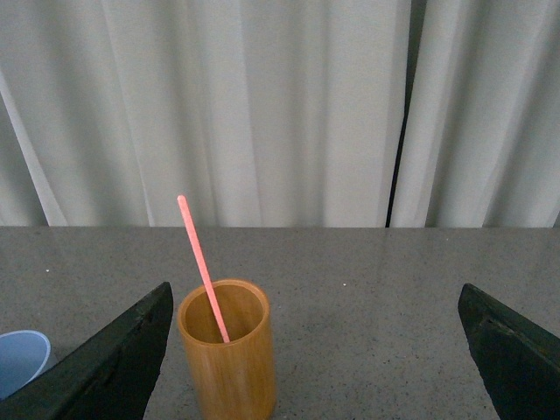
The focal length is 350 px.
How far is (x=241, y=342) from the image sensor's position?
0.26m

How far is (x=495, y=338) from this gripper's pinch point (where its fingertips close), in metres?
0.05

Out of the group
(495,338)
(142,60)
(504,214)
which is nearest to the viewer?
(495,338)

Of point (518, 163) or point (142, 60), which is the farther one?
point (518, 163)

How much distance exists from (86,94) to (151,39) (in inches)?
6.41

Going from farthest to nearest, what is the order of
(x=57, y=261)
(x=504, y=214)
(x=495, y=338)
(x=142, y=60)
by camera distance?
(x=504, y=214) → (x=57, y=261) → (x=142, y=60) → (x=495, y=338)

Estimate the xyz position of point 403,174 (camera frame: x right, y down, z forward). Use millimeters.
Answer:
(207, -67, 585)

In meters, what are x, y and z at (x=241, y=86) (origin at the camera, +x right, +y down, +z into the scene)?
(-0.057, -0.191, 0.516)

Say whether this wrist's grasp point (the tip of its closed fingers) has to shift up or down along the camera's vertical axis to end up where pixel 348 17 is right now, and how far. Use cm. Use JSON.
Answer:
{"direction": "up", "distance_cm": 29.4}

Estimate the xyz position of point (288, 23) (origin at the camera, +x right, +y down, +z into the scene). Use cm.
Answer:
(1.1, -27.5, 49.8)

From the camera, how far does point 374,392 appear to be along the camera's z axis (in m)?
0.36

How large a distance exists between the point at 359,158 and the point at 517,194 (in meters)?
0.31

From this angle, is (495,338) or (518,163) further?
(518,163)

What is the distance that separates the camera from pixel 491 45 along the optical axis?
49.9cm

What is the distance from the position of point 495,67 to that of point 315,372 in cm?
49.5

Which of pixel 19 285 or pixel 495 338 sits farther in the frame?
pixel 19 285

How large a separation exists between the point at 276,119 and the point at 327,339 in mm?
340

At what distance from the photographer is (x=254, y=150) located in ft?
1.86

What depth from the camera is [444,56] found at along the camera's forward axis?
1.582 ft

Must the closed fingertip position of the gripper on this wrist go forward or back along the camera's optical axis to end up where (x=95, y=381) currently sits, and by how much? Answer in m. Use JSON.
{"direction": "back", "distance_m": 0.035}

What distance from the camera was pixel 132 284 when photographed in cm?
51.4

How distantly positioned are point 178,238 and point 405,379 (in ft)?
1.38

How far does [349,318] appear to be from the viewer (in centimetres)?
45.0

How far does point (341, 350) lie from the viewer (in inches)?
15.96

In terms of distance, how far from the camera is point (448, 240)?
1.979 ft

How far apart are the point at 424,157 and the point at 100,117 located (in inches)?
21.70

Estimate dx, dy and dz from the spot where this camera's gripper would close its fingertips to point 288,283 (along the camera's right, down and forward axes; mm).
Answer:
(3, 78, 412)
